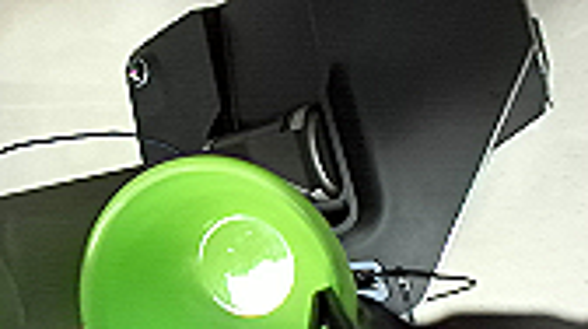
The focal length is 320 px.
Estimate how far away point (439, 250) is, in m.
0.371
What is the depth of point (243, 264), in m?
0.177
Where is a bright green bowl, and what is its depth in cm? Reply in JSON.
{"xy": [215, 253], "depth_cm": 18.1}
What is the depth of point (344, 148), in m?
0.391
